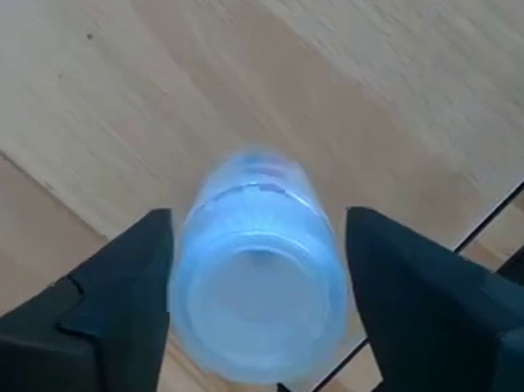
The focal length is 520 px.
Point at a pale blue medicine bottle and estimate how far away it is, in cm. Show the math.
Location: (255, 284)
Edge pixels: (173, 267), (343, 267)
Span in pixels = 343 - 173 = 170 px
Actual span ≈ 2.9 cm
Distance = focal length * actual span / span in pixels = 520 * 2.9 / 170 = 8.9 cm
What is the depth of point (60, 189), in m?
0.152
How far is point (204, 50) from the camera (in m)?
0.145
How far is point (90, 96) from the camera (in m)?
0.148
